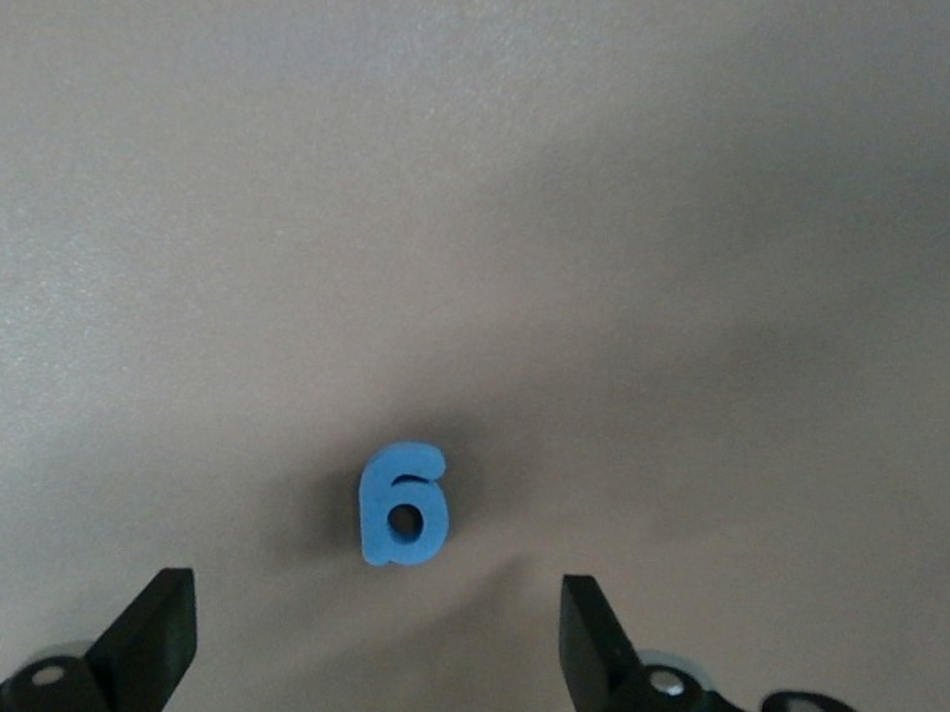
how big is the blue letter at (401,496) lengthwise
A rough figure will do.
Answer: Roughly 3 cm
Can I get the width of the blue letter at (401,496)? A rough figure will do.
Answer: Roughly 2 cm
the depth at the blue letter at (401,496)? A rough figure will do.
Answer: Roughly 17 cm
